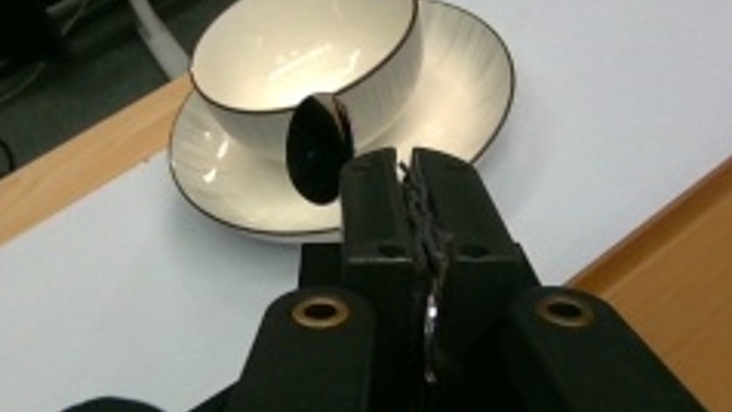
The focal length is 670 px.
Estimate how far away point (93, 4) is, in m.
2.05
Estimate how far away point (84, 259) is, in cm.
36.0
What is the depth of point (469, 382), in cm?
8.3
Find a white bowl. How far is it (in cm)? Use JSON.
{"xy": [315, 35], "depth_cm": 36.7}
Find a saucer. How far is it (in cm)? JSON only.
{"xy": [235, 186], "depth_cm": 34.8}
